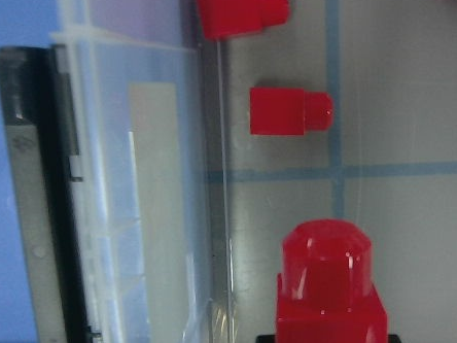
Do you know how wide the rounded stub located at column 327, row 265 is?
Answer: Approximately 2.5cm.
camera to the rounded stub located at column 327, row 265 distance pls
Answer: Approximately 13.3cm.
